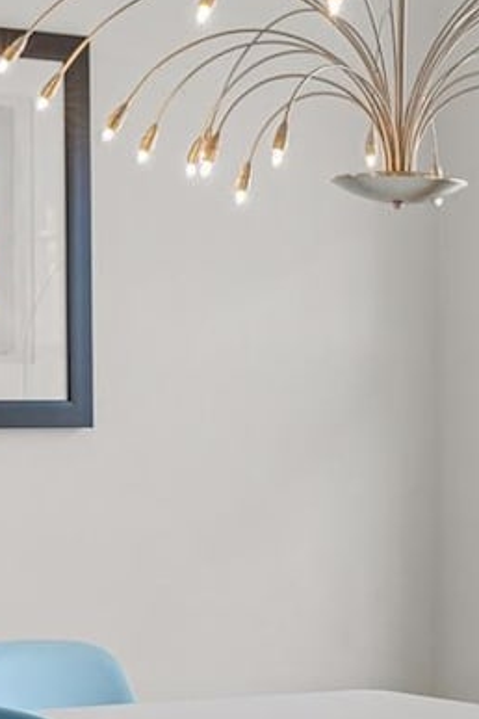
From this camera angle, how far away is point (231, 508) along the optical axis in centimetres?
497

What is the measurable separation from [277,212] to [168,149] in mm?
306

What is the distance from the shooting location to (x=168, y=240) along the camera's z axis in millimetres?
4919

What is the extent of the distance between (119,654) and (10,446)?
1.70 feet

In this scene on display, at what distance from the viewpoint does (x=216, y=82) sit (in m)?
5.00

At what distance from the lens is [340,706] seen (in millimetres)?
3984

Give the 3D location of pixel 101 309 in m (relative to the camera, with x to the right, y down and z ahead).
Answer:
(-0.29, -0.11, 4.82)

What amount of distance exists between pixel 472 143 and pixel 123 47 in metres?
0.88

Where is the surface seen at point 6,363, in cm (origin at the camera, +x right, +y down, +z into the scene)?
(-48, 1, 467)

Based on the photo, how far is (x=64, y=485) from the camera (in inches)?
187

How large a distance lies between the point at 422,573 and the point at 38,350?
114 cm

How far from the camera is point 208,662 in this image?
494 cm

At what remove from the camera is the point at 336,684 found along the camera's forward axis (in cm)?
513

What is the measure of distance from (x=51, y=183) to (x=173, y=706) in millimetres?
1282

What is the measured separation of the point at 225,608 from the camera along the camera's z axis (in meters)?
4.96

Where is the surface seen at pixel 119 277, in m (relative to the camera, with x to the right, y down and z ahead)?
(-0.26, -0.17, 4.85)

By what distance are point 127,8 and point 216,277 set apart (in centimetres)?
72

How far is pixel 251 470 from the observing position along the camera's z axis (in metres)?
5.01
